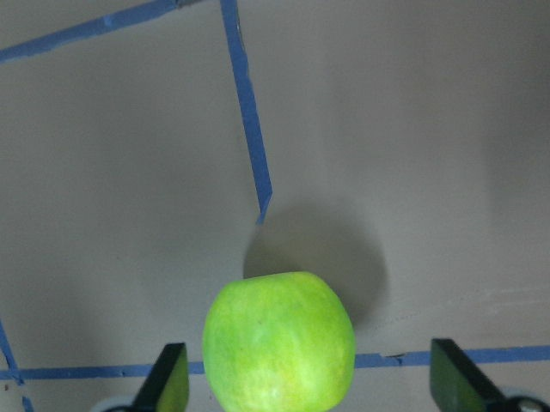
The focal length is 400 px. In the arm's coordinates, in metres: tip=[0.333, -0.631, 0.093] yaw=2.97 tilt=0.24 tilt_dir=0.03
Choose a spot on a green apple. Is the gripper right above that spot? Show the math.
Green apple: pixel (279, 339)
Going straight down, the gripper lands at: (320, 307)
Offset right in the picture ≈ -0.018 m
Offset up in the picture ≈ -0.012 m
Picture right, in the arm's axes = (cos(yaw), sin(yaw)) = (cos(2.97), sin(2.97)) = (-0.985, 0.171)
Picture up, in the arm's axes = (-sin(yaw), cos(yaw)) = (-0.171, -0.985)
Move = offset right × picture right + offset up × picture up = -0.018 × (-0.985, 0.171) + (-0.012) × (-0.171, -0.985) = (0.020, 0.009) m
Target = tip + move = (0.333, -0.631) + (0.020, 0.009) = (0.353, -0.622) m
Length of the move = √(0.020² + 0.009²) = 0.022 m
Lined up (within 0.02 m)? 0.022 ≥ 0.02, so no
